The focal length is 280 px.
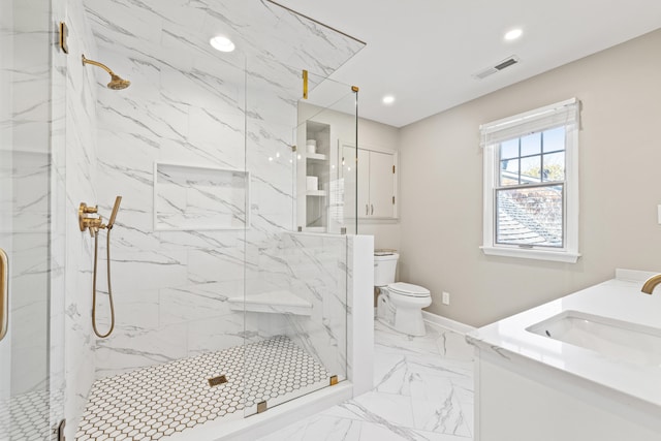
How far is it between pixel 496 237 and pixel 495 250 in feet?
0.47

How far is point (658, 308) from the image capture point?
4.02 ft

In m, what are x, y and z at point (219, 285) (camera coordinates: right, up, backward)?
(-0.98, -0.57, -2.45)

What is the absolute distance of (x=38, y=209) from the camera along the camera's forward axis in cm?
91

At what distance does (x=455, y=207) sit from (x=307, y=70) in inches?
78.0

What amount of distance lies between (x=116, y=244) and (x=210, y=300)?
826mm

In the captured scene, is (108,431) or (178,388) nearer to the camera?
(108,431)

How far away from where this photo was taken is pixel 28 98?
839 mm

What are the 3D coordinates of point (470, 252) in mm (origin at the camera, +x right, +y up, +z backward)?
(1409, -322, -2793)

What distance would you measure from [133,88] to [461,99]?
2.90 meters

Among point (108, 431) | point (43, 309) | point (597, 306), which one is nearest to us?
point (43, 309)

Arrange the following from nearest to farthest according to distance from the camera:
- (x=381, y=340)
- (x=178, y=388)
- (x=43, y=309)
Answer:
(x=43, y=309) < (x=178, y=388) < (x=381, y=340)

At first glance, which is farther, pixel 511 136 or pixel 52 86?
pixel 511 136

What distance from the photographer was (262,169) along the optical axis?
191 cm

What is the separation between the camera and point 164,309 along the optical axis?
7.29ft

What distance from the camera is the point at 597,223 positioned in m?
2.00

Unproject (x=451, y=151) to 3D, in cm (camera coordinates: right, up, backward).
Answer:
(130, 74, -297)

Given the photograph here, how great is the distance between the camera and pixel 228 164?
2492mm

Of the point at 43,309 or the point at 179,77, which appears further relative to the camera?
the point at 179,77

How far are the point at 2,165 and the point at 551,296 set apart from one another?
10.3 feet

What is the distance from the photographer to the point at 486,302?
2635mm

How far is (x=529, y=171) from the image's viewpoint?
2443 millimetres

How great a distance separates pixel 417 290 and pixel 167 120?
2763 millimetres
